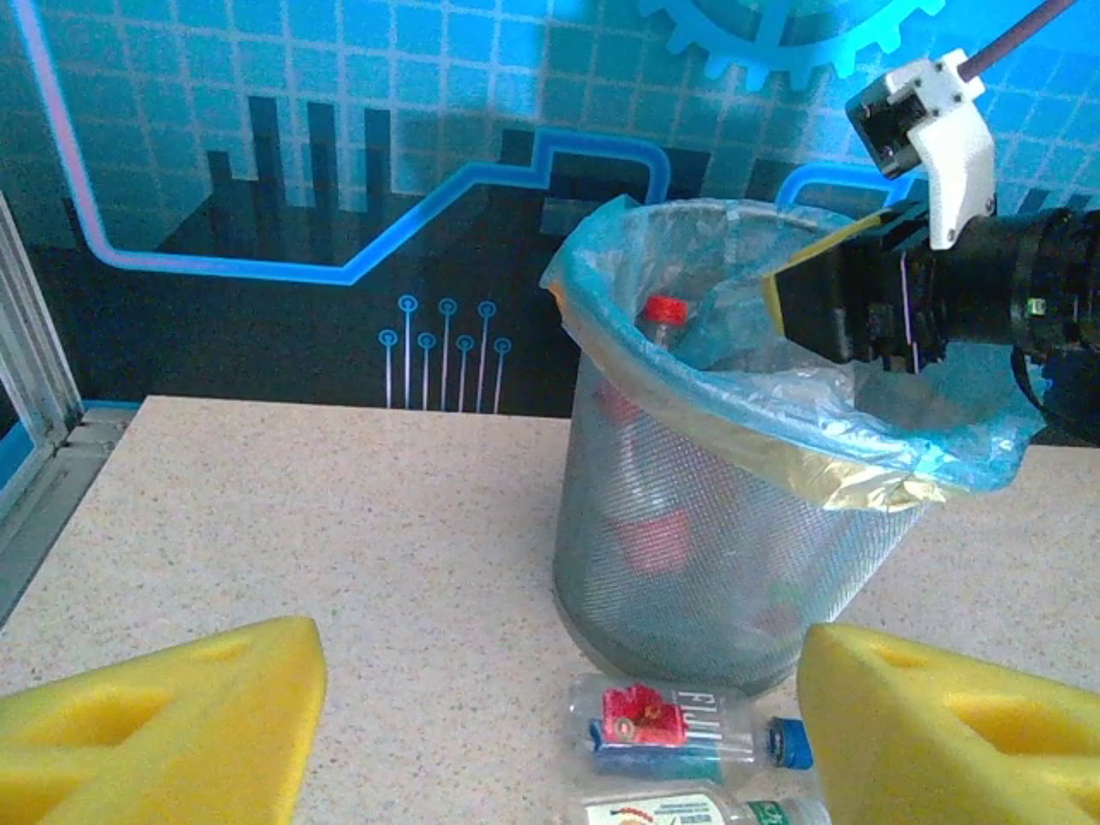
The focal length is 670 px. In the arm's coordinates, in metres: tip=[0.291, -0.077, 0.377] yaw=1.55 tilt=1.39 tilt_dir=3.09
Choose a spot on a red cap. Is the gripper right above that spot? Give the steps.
Red cap: at (662, 310)
Where the gripper would land: below the picture
Offset right in the picture ≈ 0.099 m
Offset up in the picture ≈ 0.379 m
Picture right, in the arm's axes = (cos(yaw), sin(yaw)) = (cos(1.55), sin(1.55)) = (0.021, 1.000)
Picture up, in the arm's axes = (-sin(yaw), cos(yaw)) = (-1.000, 0.021)
Move = offset right × picture right + offset up × picture up = 0.099 × (0.021, 1.000) + 0.379 × (-1.000, 0.021) = (-0.377, 0.107) m
Goal = tip + move = (0.291, -0.077) + (-0.377, 0.107) = (-0.086, 0.030) m
Length of the move = √((-0.377)² + 0.107²) = 0.392 m
Lined up (within 0.02 m)? 0.392 ≥ 0.02, so no
